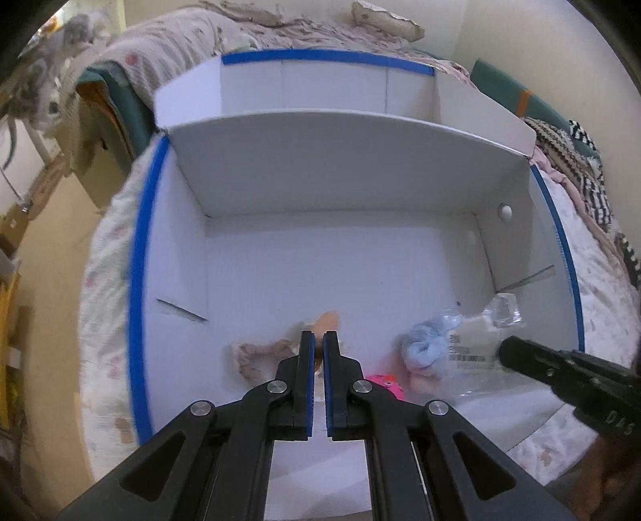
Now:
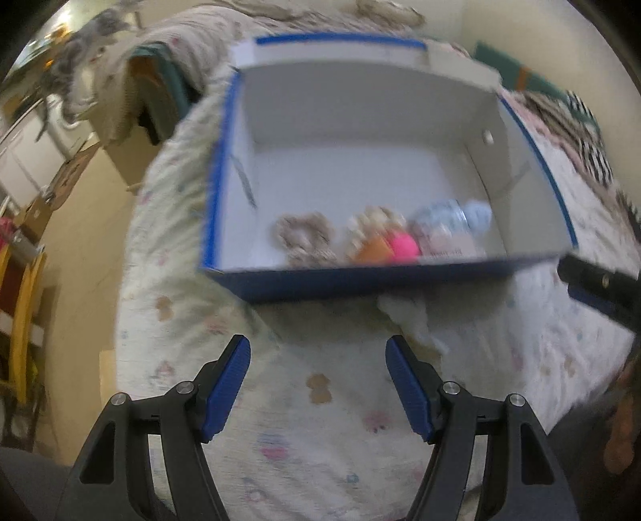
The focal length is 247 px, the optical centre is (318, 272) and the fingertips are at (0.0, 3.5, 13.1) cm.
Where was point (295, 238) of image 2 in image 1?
[254, 372]
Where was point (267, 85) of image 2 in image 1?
[210, 150]
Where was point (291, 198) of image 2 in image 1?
[252, 305]
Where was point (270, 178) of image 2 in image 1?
[225, 277]
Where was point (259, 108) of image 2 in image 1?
[204, 179]
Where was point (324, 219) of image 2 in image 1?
[290, 344]
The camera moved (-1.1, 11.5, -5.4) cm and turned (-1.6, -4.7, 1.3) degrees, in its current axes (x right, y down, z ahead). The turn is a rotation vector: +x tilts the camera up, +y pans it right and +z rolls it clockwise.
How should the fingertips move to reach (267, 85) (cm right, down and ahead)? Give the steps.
Same point in image 1: (210, 150)
Lens distortion: too large to triangulate
Estimated depth: about 21.1 cm
Right of the camera: about -5.6 cm
Down from the camera: about -20.6 cm
From the fingertips = (right, down, depth) - fingertips = (-5.6, -20.6, 21.1) - (0.0, 3.5, 13.1) = (-5.6, -24.1, 8.0) cm
Between the fingers? no
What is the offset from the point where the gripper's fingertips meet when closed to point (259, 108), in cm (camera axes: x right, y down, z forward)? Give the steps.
Same point in image 1: (204, 179)
Lens distortion: too large to triangulate
Estimated depth: about 24.0 cm
Right of the camera: about -7.0 cm
Down from the camera: about -19.5 cm
From the fingertips = (right, down, depth) - fingertips = (-7.0, -19.5, 24.0) - (0.0, 3.5, 13.1) = (-7.0, -23.0, 10.9) cm
Between the fingers? no
